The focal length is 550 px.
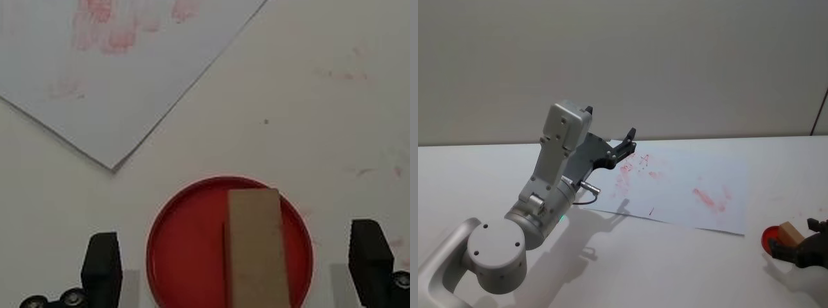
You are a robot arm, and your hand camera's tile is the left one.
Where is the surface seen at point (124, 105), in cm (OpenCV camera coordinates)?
(-3.6, -2.3, 25.1)

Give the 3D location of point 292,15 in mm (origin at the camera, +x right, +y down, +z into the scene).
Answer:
(45, -71, 274)

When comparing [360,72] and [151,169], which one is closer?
[151,169]

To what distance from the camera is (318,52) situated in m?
0.266

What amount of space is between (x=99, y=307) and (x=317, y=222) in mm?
108

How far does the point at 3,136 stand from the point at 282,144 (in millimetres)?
123

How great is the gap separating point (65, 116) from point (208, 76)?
68 millimetres

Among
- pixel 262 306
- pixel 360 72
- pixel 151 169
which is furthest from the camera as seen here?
pixel 360 72

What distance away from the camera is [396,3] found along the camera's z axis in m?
0.279

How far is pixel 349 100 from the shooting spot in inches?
10.11

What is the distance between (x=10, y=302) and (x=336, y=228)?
0.434 feet

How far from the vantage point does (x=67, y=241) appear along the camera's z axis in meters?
0.226

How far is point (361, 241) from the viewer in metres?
0.171

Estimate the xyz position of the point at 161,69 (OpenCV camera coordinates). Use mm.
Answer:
(-21, -41, 259)

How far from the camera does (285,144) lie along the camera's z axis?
0.247 metres

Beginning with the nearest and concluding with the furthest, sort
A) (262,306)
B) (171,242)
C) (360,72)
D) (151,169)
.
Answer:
1. (262,306)
2. (171,242)
3. (151,169)
4. (360,72)

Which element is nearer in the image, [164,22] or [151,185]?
[151,185]

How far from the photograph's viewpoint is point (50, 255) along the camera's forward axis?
22.4 centimetres

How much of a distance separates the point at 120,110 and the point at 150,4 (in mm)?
61

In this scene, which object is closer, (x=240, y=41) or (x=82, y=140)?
(x=82, y=140)

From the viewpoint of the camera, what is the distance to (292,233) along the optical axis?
0.226m

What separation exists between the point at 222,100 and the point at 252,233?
0.263ft

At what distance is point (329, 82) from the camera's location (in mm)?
260
